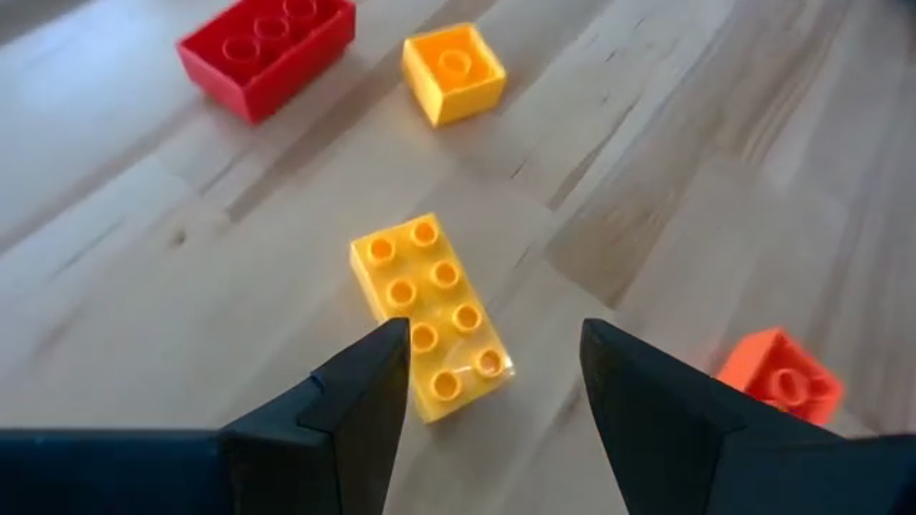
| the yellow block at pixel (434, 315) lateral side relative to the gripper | Left |
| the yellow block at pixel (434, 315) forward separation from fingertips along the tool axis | 4.2cm |
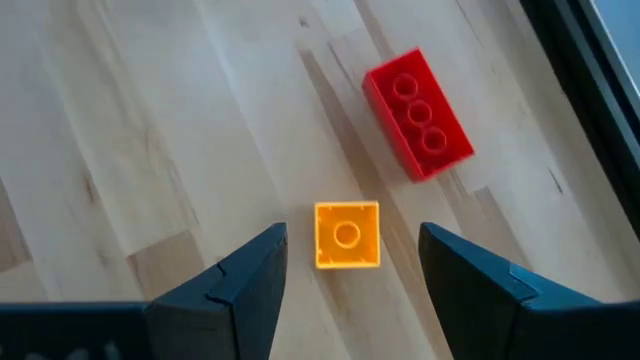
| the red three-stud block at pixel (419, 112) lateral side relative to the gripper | Right |
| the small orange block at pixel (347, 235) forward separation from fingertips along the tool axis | 4.8cm |
